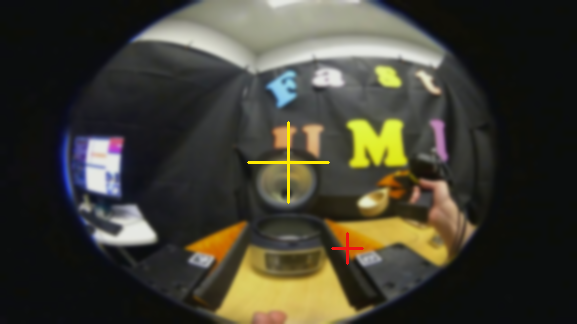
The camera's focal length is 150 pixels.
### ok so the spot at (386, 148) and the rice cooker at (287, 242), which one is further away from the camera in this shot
the spot at (386, 148)

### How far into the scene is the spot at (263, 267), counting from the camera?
around 10 inches

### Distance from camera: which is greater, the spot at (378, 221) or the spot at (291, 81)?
the spot at (291, 81)

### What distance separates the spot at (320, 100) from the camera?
around 32 inches

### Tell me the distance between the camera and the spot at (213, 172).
around 32 inches

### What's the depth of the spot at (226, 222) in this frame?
around 32 inches

